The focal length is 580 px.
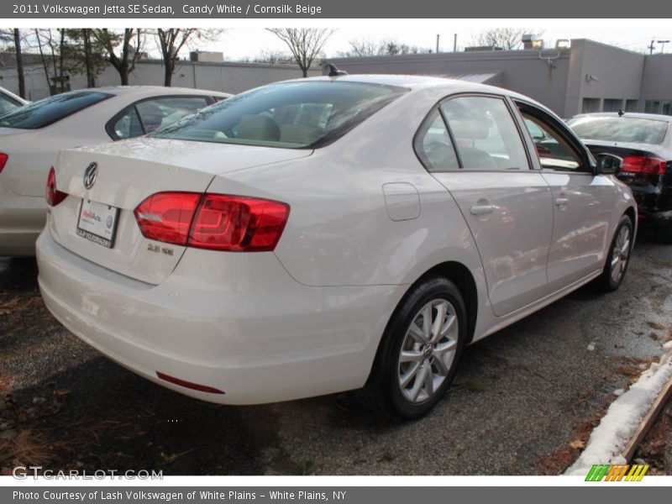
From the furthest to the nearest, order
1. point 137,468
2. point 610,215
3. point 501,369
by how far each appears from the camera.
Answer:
1. point 610,215
2. point 501,369
3. point 137,468

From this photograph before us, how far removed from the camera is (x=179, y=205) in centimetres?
216

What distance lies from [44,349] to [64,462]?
1.23 metres

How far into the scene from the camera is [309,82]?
339 cm

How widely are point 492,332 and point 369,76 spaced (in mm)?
1642

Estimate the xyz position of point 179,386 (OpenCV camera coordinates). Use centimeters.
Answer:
(-59, 51, 220)

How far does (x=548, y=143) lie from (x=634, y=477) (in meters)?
2.71

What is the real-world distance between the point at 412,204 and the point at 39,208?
2.97 m

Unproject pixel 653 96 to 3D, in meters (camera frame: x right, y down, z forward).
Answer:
(16.71, -8.19, 30.66)

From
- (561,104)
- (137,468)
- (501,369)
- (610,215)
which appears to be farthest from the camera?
(561,104)

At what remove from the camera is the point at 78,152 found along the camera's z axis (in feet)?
8.96

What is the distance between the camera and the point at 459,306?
2.96m

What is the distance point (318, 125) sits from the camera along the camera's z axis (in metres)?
2.74

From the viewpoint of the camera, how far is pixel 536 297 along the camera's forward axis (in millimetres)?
3658

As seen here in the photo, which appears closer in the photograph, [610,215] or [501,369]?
[501,369]

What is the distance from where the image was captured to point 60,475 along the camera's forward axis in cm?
236

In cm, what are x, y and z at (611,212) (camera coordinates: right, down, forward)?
(213, -31, 450)

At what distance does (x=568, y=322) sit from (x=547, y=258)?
0.94 m

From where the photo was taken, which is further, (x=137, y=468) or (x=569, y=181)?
(x=569, y=181)

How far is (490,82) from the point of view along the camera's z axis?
86.7 ft

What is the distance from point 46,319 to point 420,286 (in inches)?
104

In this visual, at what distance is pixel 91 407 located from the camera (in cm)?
287

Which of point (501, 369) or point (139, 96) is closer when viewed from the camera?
point (501, 369)
